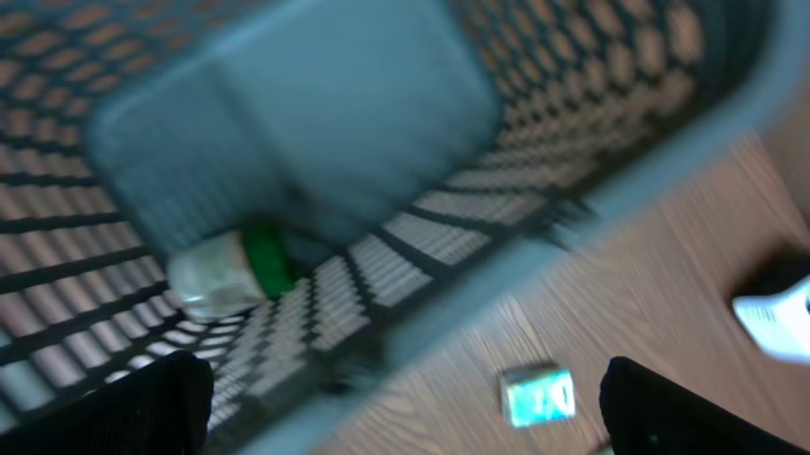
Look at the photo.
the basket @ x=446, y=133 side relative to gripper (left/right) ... right
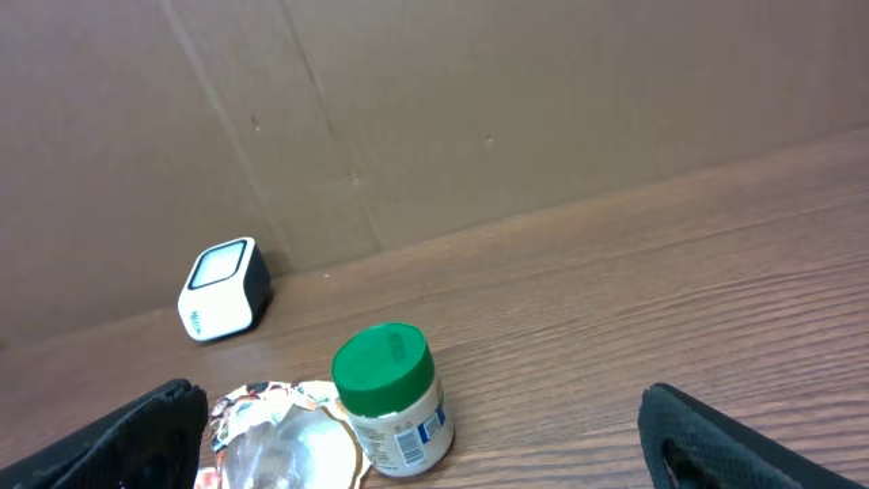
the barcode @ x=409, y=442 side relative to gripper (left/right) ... left
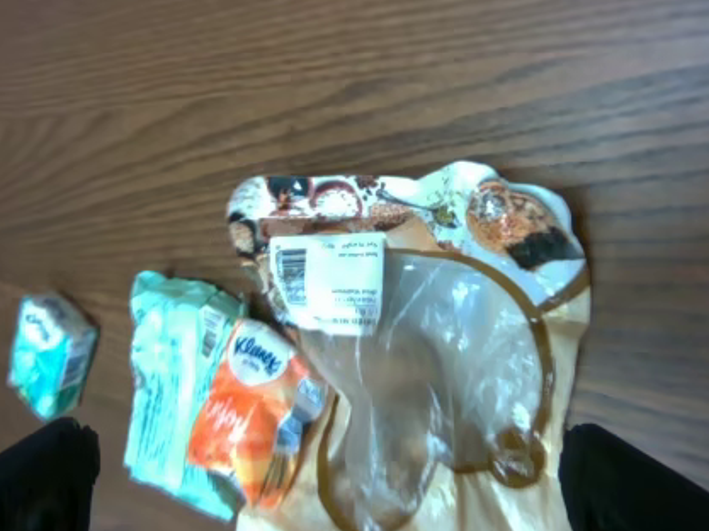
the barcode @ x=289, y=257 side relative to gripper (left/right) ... left
